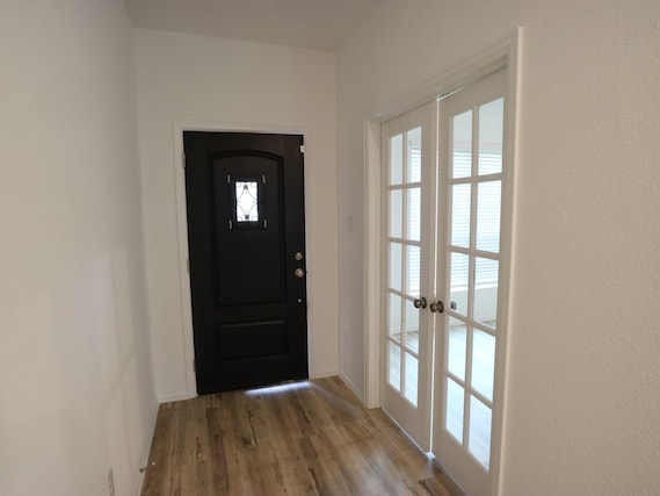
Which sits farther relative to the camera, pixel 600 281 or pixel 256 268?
pixel 256 268

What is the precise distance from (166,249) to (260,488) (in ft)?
5.72

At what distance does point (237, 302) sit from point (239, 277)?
0.21 m

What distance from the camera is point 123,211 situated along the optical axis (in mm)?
2031

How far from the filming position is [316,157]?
3.05 metres

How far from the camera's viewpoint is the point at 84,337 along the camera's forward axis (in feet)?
4.21

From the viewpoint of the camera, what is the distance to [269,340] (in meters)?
3.10

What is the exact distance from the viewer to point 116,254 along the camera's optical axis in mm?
1818

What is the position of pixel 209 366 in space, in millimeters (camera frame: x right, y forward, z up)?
(-969, 2968, -952)

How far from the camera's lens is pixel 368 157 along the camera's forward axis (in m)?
2.51

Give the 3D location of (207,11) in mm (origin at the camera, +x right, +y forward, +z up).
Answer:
(-784, 2355, 1510)

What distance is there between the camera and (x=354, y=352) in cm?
294

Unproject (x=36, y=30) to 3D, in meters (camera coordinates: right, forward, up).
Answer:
(-0.81, 1.02, 0.60)

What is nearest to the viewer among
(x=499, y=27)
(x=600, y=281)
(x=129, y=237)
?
(x=600, y=281)

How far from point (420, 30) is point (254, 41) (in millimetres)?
1459

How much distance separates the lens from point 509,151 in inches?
53.8

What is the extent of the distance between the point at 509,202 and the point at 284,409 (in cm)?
218

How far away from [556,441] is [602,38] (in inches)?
49.8

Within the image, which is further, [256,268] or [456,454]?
[256,268]

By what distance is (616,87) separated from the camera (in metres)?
1.00

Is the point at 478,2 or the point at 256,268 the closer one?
the point at 478,2

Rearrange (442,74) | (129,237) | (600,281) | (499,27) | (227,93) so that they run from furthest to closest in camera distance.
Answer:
(227,93)
(129,237)
(442,74)
(499,27)
(600,281)

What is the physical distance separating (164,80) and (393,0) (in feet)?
5.47
